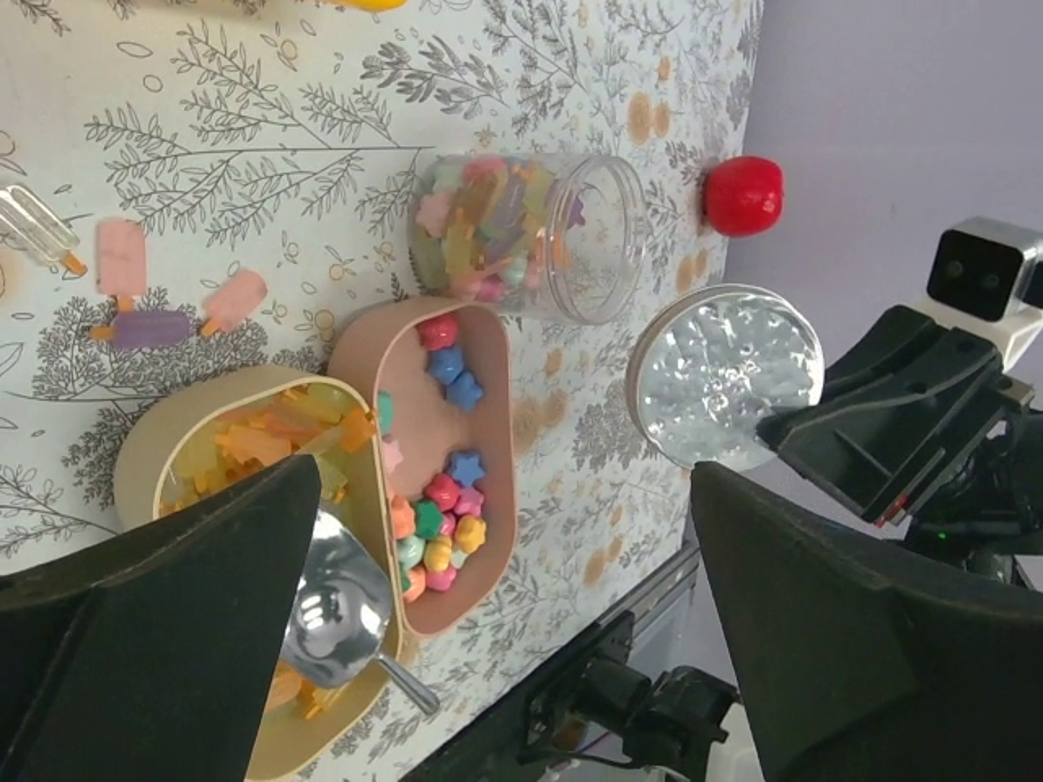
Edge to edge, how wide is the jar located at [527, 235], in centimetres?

7.8 centimetres

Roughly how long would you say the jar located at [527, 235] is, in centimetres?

12.6 centimetres

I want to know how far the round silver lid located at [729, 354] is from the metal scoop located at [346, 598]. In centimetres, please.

20.1 centimetres

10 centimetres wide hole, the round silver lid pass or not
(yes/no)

yes

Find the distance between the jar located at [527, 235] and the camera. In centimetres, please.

30.3 centimetres

